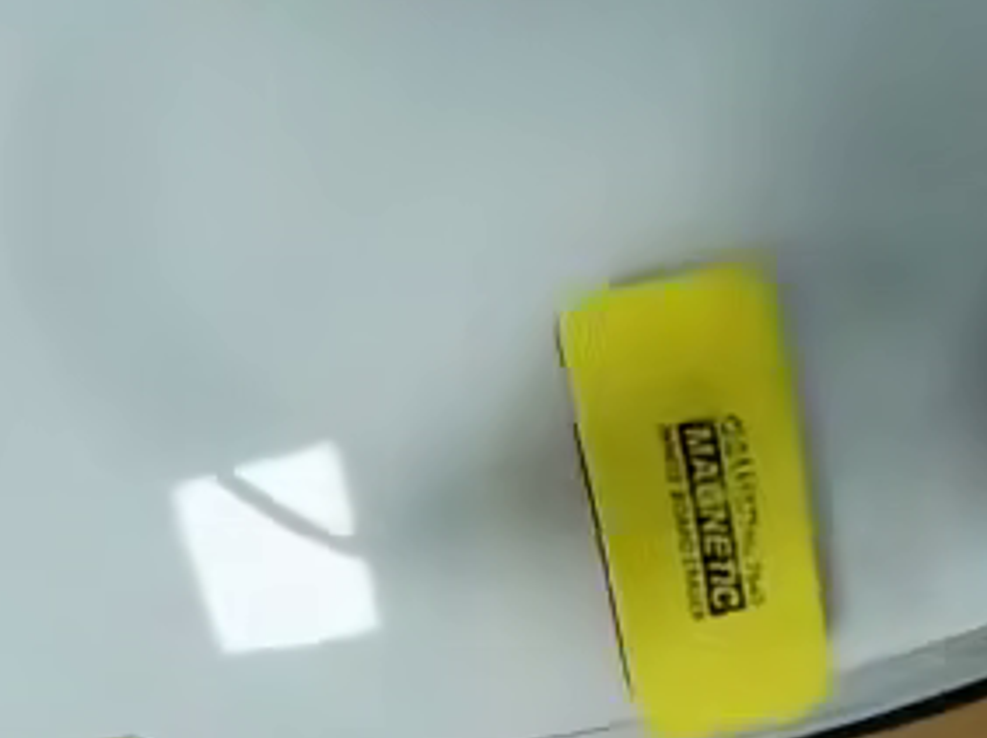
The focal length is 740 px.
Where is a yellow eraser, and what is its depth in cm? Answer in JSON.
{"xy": [680, 386], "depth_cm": 16.0}
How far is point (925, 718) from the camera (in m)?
0.204
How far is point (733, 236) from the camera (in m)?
0.181
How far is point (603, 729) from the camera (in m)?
0.195
